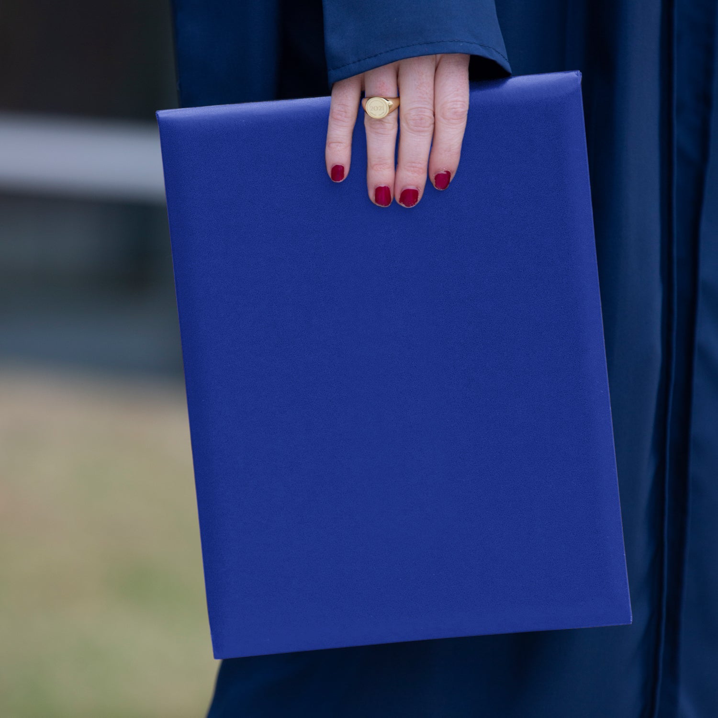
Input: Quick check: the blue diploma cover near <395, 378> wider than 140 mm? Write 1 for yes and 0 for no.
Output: 1
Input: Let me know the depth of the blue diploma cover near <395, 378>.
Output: Maybe 65.1 cm.
